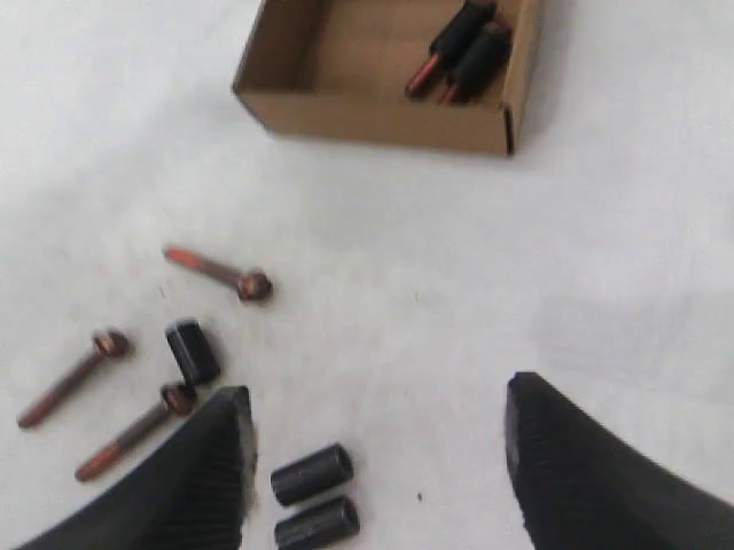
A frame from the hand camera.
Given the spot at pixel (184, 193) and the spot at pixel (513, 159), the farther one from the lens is the spot at pixel (184, 193).
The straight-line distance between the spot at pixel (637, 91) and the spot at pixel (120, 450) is 15 inches.
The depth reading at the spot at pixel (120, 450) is 14 inches.
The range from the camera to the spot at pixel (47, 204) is 20 inches.
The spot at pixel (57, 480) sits 14 inches from the camera.
